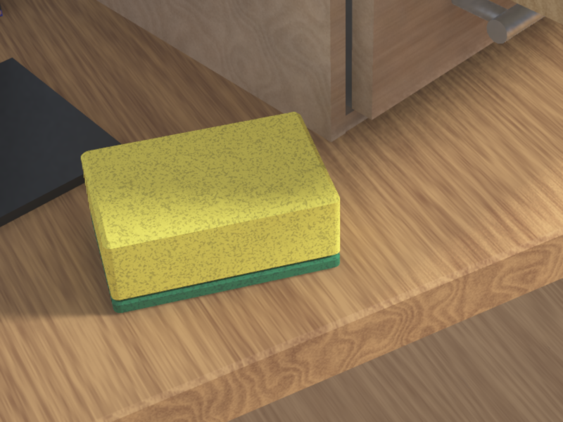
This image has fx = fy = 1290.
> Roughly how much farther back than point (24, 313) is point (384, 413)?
approximately 99.9 cm
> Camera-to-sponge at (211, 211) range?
approximately 47.8 cm
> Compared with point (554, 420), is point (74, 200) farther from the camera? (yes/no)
no
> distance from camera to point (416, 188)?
approximately 54.0 cm
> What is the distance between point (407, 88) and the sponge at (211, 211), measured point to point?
approximately 13.1 cm
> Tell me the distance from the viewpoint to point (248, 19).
approximately 56.6 cm
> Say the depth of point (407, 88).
approximately 56.6 cm
